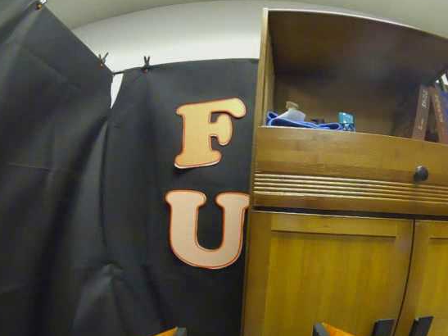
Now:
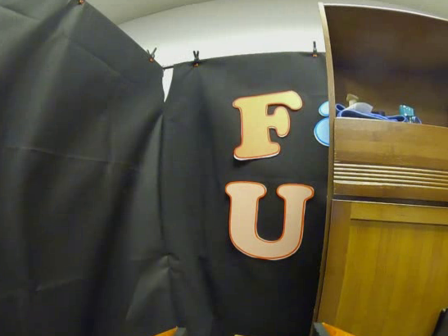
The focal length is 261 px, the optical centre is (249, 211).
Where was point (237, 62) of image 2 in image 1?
[185, 69]
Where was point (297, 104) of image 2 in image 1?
[241, 111]
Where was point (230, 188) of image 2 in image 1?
[170, 196]
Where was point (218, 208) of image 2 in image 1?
[159, 216]
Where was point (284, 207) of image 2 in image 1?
[223, 216]
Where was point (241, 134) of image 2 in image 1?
[182, 142]
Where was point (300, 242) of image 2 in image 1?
[239, 251]
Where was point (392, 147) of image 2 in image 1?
[316, 156]
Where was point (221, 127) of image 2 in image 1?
[164, 134]
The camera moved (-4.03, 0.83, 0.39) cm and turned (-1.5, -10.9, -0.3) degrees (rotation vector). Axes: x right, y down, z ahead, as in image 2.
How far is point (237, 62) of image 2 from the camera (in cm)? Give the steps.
Match in image 1: (185, 69)
Lens distortion: too large to triangulate
Depth ≈ 97.6 cm
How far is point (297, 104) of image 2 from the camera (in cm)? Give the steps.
Match in image 1: (241, 111)
Lens distortion: too large to triangulate
Depth ≈ 92.9 cm
